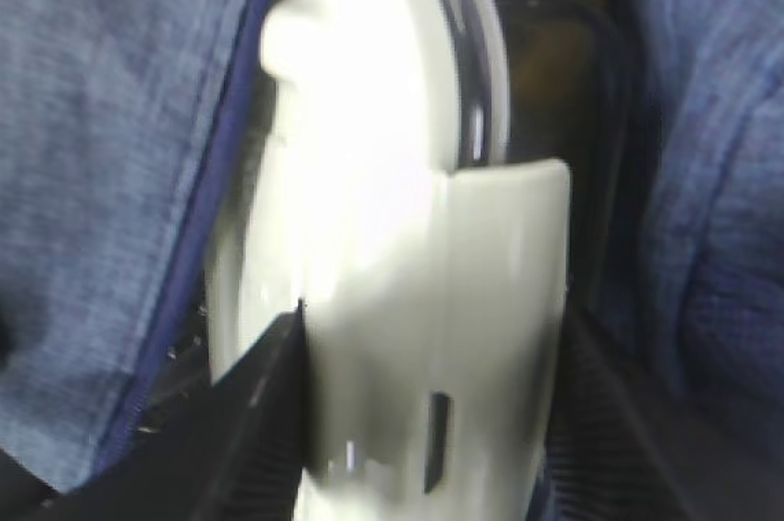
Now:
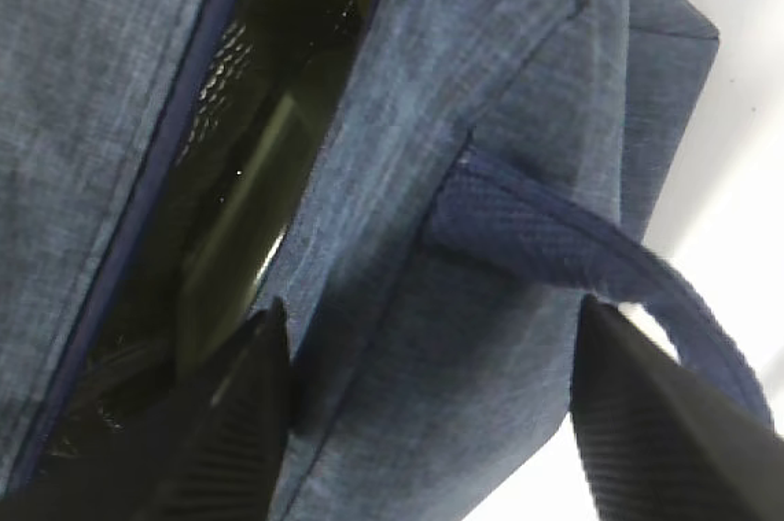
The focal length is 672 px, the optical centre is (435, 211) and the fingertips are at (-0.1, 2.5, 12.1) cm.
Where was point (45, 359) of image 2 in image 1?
[135, 325]
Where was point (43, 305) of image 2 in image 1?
[128, 260]
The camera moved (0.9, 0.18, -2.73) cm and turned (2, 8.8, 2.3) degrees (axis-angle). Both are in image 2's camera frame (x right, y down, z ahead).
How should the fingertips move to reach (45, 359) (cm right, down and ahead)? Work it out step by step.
Match in image 1: (135, 325)
Lens distortion: small
Without the rotation = (135, 325) rotated by (-2, -8.8, -2.3) degrees = (4, 376)
Disparity in x = 4 − 45 = -41 px
Pixels from centre = 4 − 435 = -431 px
Depth = (focal length × move right − pixels from centre × move ahead) ÷ disparity = (672 × 0.9 − (-431) × (-2.73)) ÷ (-41) = (604.8 − 1176.63) ÷ (-41) = -571.83 ÷ (-41) = 13.9 cm
Right of the camera = (x − centre x) × depth ÷ focal length = (45 − 435) × 13.9 ÷ 672 = -8.1 cm
Down from the camera = (y − centre y) × depth ÷ focal length = (359 − 211) × 13.9 ÷ 672 = 3.1 cm
Offset = (right, down, depth) − fingertips = (-8.1, 3.1, 13.9) − (-0.1, 2.5, 12.1) = (-8.0, 0.6, 1.8) cm
Is that point where the fingertips would close? no
